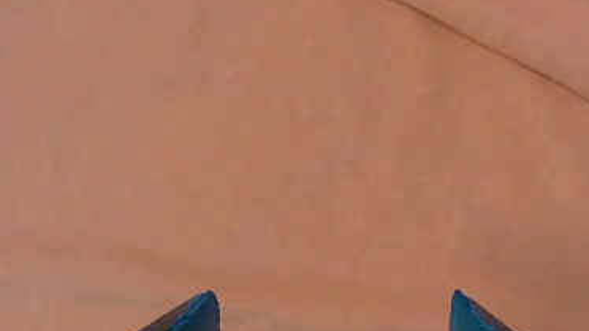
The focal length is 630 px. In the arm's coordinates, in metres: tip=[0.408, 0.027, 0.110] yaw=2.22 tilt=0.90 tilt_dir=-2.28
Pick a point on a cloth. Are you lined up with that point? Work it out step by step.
Cloth: pixel (331, 92)
Going straight down, the gripper lands at: (406, 279)
Error right in the image ≈ -0.029 m
Error up in the image ≈ 0.074 m
Image right, in the arm's axes = (cos(yaw), sin(yaw)) = (cos(2.22), sin(2.22)) = (-0.605, 0.797)
Image up, in the arm's axes = (-sin(yaw), cos(yaw)) = (-0.797, -0.605)
Move = error right × image right + error up × image up = -0.029 × (-0.605, 0.797) + 0.074 × (-0.797, -0.605) = (-0.041, -0.068) m
Target = tip + move = (0.408, 0.027) + (-0.041, -0.068) = (0.367, -0.041) m
Length of the move = √((-0.041)² + (-0.068)²) = 0.079 m
Lined up (within 0.02 m)? 0.079 ≥ 0.02, so no
